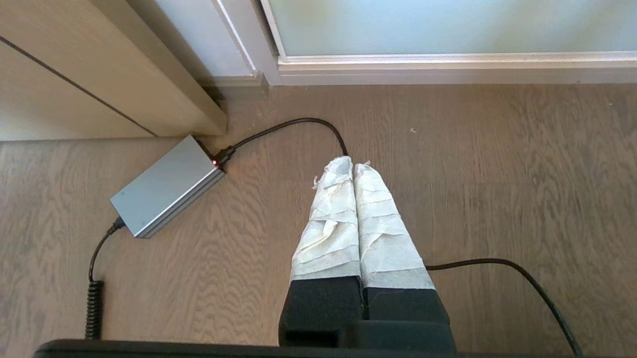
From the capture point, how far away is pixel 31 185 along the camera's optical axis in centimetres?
76.1

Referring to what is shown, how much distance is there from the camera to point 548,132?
0.69 meters

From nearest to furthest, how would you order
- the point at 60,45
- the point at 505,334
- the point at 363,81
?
the point at 60,45 < the point at 505,334 < the point at 363,81

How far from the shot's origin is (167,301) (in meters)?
0.67

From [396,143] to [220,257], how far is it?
44.9 cm

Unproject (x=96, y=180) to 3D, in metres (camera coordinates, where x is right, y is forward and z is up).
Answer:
(-0.514, 0.751, 0.005)

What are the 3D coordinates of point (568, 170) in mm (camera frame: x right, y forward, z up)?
(520, 668, 25)

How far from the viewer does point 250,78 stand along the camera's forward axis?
0.70m

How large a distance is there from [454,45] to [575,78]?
296 mm

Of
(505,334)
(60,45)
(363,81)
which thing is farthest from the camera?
(363,81)

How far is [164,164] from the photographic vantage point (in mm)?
687

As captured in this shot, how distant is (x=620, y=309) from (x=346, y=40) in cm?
72.4

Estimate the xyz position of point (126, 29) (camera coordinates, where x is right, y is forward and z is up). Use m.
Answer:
(-0.236, 0.398, 0.190)

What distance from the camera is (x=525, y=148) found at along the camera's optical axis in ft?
2.25

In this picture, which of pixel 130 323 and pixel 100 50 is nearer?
pixel 100 50

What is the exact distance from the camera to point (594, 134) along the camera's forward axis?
2.233 ft

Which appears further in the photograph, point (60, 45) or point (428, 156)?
point (428, 156)

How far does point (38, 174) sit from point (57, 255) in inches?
8.10

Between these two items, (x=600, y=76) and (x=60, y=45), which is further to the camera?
(x=600, y=76)

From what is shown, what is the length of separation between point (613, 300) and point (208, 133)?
0.87 metres

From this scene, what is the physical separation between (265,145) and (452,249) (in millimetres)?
454

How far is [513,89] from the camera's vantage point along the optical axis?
71.7cm

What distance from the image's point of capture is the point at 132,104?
1.890 ft
